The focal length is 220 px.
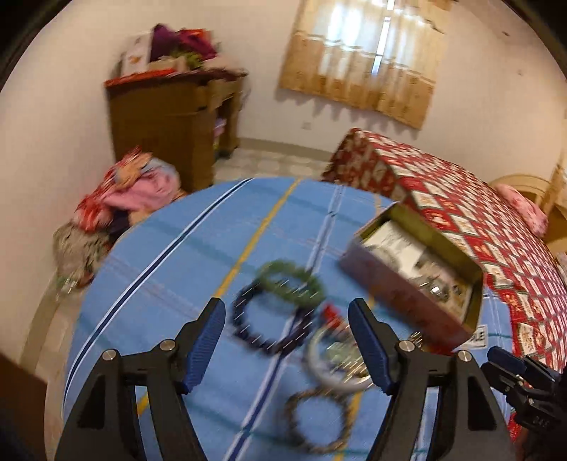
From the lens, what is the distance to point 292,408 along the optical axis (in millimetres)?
138

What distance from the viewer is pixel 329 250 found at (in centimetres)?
28.4

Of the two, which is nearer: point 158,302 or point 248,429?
point 248,429

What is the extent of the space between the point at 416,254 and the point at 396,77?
6.855ft

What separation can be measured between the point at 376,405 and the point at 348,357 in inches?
2.25

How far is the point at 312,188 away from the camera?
0.38 meters

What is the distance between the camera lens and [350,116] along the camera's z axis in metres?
1.82

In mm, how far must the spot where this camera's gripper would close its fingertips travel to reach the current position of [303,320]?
79

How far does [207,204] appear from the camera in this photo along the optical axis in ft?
0.97

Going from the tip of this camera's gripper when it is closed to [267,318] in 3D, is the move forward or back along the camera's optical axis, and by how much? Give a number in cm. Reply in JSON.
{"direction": "forward", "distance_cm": 7.1}

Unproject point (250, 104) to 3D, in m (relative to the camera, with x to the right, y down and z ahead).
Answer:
(-0.346, -1.346, 1.767)

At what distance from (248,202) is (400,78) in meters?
2.17

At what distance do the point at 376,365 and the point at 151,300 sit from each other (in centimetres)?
19.7

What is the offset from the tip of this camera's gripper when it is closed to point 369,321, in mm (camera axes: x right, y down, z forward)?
(38, 0, -42)

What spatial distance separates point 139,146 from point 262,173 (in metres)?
1.02

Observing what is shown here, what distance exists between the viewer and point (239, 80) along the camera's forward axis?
139.1 cm

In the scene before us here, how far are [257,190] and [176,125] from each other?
0.87 metres

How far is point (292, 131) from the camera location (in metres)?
1.97

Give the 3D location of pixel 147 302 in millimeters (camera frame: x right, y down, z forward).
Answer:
(-133, 56, 175)

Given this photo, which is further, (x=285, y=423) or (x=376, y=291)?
(x=376, y=291)

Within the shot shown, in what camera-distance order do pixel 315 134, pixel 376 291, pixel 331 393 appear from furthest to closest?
pixel 315 134, pixel 376 291, pixel 331 393

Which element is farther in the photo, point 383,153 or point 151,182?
point 151,182

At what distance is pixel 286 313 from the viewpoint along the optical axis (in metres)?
0.21

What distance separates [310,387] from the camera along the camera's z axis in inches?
6.12

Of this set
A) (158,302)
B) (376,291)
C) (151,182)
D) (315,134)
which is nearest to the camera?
(158,302)

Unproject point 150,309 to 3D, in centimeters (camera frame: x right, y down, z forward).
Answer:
(-12.9, 6.1, 17.1)

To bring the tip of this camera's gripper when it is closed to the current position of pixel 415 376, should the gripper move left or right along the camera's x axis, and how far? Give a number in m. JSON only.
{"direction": "right", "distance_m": 0.042}
